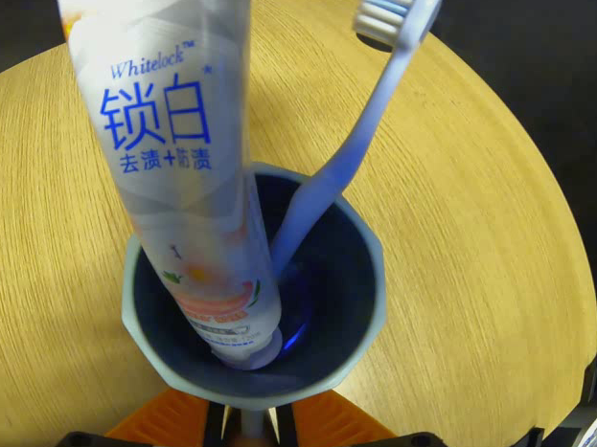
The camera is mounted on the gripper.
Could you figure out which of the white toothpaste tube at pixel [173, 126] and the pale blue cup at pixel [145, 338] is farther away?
pale blue cup
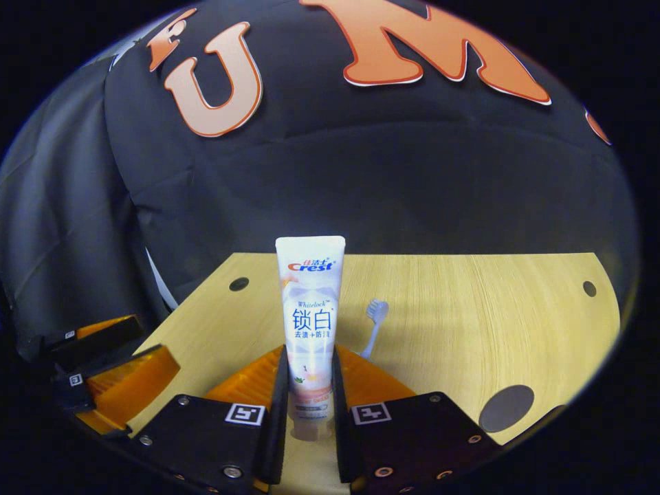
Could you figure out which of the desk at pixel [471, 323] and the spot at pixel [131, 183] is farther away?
spot at pixel [131, 183]
